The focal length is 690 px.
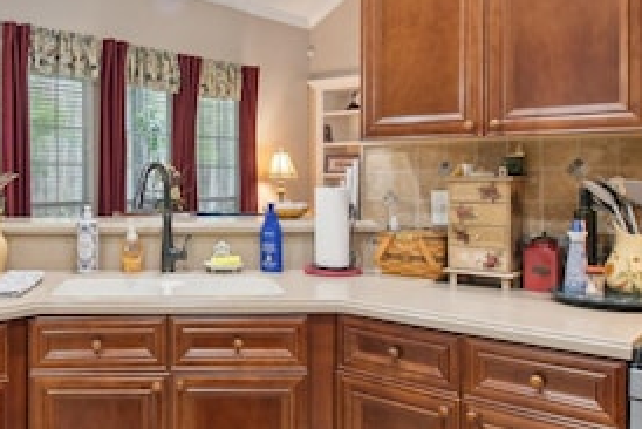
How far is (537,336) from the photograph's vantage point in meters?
1.71

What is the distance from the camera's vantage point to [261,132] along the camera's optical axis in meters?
6.96

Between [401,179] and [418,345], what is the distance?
0.86 meters

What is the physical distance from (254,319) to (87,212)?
2.77 feet

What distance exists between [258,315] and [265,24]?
220 inches

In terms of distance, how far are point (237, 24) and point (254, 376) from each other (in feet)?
17.5

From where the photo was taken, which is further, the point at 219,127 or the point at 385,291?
the point at 219,127

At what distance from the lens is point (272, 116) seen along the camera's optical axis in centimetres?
714

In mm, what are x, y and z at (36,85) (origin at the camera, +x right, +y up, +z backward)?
(-2102, 956, -4767)

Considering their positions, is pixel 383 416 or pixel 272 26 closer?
pixel 383 416

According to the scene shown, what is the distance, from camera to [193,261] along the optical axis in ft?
8.30

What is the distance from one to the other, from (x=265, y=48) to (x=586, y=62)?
5356mm

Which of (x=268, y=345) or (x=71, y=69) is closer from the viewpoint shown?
(x=268, y=345)

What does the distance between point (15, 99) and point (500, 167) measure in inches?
136

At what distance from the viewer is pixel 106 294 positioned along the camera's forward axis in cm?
198

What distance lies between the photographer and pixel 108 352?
1873mm

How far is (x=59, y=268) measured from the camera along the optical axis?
2433 millimetres

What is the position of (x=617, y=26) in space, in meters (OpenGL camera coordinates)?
(0.74, 0.49, -1.98)

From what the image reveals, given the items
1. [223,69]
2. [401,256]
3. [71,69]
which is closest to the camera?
[401,256]

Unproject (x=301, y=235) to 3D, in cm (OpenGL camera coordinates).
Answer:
(-9, -8, -258)

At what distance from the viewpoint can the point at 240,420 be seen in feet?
6.39

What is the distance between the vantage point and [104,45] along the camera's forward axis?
5.18 metres

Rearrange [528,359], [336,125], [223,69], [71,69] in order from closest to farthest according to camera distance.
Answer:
1. [528,359]
2. [71,69]
3. [223,69]
4. [336,125]
